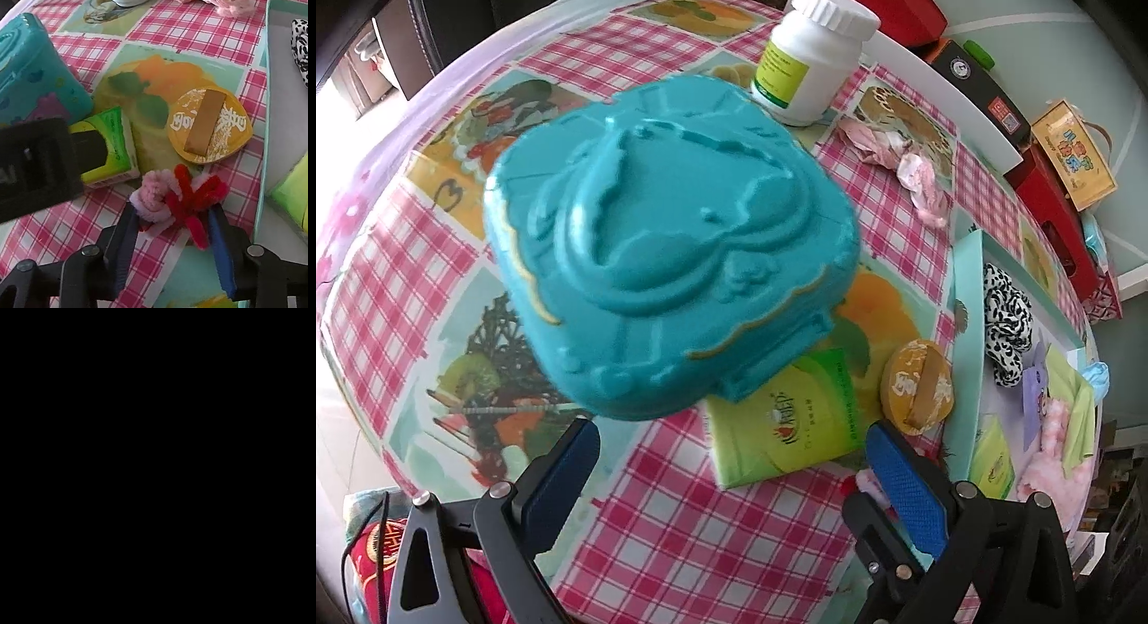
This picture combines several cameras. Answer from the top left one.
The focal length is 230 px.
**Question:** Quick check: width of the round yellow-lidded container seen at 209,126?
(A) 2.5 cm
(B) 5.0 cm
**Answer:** (B)

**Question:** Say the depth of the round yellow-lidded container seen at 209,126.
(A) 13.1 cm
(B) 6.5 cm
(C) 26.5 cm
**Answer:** (A)

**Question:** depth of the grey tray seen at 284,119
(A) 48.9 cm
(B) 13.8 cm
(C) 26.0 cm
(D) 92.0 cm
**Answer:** (B)

